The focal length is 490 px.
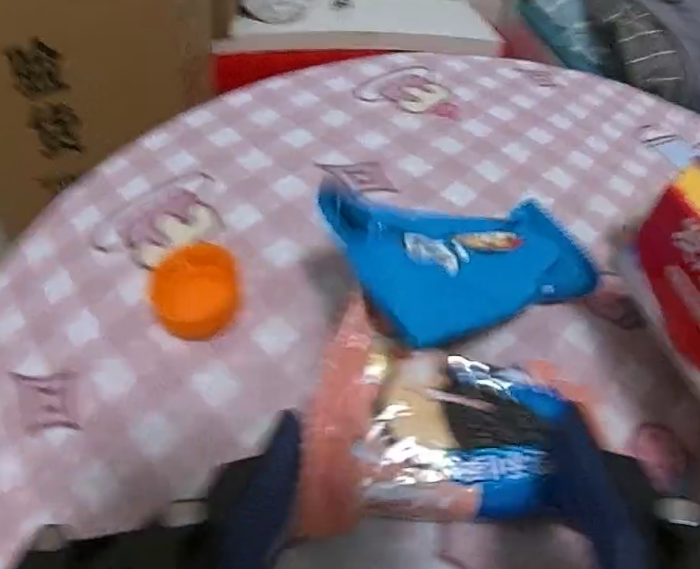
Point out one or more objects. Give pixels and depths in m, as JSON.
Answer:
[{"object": "crumpled foil wrapper", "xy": [438, 438], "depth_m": 0.106}, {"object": "blue snack wrapper", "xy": [455, 270], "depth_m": 0.139}, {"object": "orange cap", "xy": [194, 290], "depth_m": 0.144}]

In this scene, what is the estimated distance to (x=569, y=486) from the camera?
0.09 meters

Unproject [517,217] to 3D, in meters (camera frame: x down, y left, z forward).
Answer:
(-0.025, -0.062, 0.172)

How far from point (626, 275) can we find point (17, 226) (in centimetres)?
104.0

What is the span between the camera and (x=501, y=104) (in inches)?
9.43

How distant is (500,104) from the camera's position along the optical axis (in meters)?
0.24

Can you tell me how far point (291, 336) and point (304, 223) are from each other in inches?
1.89

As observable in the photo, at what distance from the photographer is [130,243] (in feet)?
0.55

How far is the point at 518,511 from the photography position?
102mm

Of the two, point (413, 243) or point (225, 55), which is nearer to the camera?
point (413, 243)

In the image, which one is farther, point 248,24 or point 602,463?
point 248,24

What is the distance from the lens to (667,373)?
140mm

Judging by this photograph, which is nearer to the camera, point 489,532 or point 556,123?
point 489,532

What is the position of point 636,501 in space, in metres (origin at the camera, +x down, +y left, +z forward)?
(0.039, -0.049, 0.068)

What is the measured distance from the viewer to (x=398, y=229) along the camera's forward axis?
140 millimetres

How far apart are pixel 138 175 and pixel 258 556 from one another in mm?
168

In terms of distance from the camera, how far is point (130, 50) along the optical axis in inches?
23.64

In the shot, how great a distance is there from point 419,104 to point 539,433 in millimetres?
179
